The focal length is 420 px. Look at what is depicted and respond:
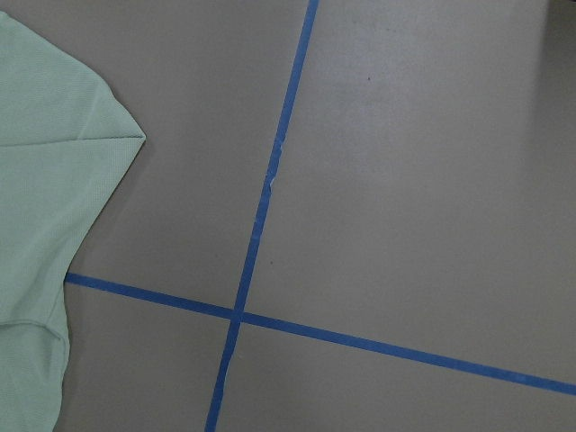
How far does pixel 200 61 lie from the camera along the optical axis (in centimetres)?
43.4

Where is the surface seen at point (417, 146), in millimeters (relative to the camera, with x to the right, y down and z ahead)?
(131, -70, 426)

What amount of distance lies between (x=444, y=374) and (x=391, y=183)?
0.193 metres

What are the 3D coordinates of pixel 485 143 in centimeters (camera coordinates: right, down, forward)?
(20.2, -7.3, 42.7)

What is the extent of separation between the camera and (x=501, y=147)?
16.82 inches

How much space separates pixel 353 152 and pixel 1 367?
1.300ft

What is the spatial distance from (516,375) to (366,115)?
0.294 meters

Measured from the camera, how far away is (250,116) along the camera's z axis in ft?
1.403

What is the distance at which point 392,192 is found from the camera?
0.420 meters

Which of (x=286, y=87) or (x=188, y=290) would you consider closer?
(x=188, y=290)

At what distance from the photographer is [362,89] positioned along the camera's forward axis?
1.419 ft

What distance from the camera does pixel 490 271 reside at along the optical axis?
412 millimetres

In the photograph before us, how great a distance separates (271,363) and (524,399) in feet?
0.805

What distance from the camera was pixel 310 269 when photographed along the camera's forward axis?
1.344ft

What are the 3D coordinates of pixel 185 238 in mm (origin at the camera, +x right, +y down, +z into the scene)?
(-102, 24, 412)

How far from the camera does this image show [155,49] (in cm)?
43.5

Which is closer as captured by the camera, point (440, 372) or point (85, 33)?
point (440, 372)

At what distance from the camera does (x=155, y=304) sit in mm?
403

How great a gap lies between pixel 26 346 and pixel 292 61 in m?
0.383

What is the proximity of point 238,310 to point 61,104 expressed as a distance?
27.7 cm

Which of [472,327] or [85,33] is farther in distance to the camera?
[85,33]
